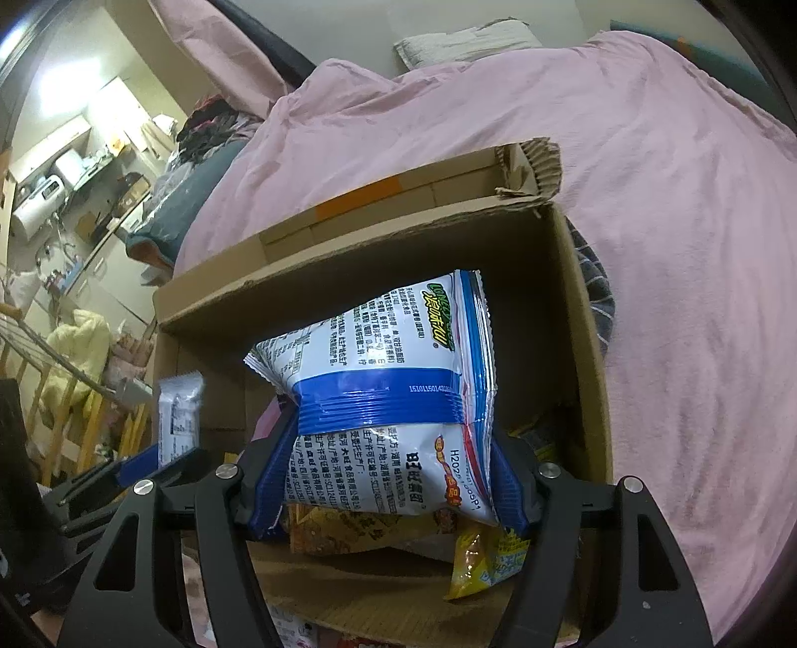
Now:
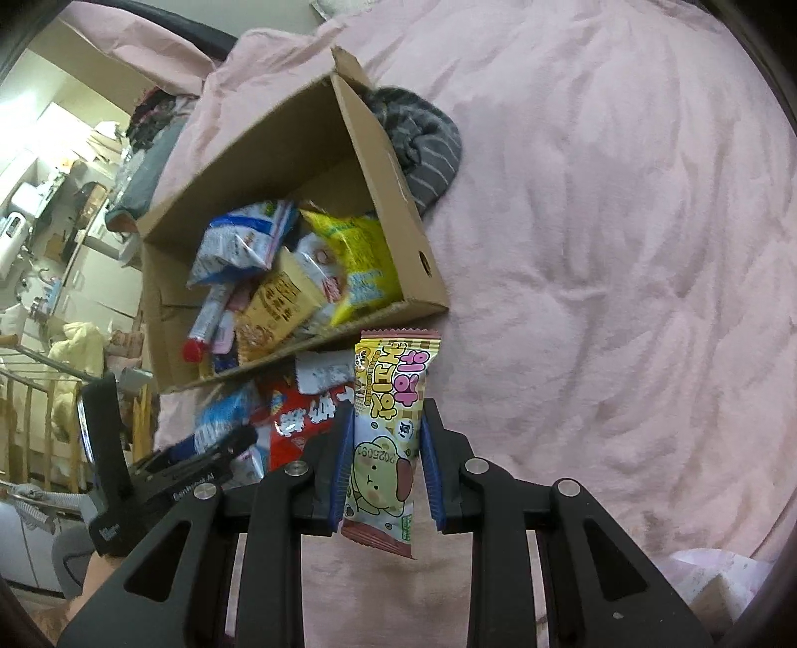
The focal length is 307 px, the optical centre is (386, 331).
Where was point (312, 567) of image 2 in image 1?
out of view
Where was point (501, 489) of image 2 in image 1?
on the gripper
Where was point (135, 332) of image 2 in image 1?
[145, 340]
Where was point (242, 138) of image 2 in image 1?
[353, 253]
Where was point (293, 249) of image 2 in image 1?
hidden
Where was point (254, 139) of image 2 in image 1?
[372, 259]
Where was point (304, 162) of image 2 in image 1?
hidden
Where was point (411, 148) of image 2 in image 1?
hidden
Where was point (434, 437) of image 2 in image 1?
on the gripper
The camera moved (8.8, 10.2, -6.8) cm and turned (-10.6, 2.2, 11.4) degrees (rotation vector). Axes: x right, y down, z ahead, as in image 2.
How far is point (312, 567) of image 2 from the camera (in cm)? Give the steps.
Same point in image 1: out of view, so can't triangulate
Depth by eye ≈ 18.9 cm
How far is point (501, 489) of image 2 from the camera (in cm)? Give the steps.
Same point in image 1: it moves with the camera, so can't triangulate
Depth by eye ≈ 6.5 cm
